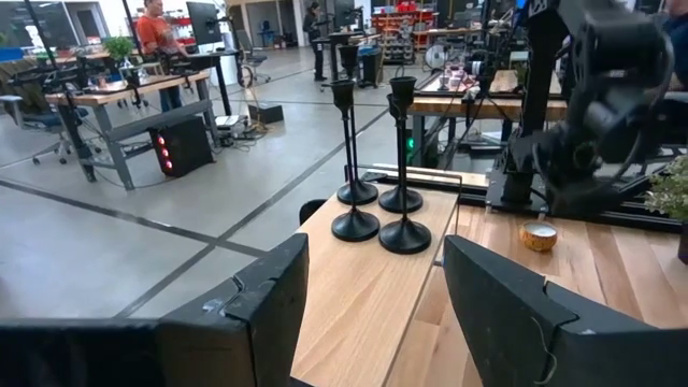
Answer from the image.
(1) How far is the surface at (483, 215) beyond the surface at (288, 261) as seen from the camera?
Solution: 2 ft
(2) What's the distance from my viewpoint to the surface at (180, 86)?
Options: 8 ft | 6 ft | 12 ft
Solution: 12 ft
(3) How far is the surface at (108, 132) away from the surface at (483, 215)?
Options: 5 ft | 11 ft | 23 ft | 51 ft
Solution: 11 ft
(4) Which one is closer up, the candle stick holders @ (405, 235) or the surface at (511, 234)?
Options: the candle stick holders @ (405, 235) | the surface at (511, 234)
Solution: the candle stick holders @ (405, 235)
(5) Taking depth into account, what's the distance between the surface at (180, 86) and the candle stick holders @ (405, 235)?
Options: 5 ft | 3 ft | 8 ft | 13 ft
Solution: 13 ft
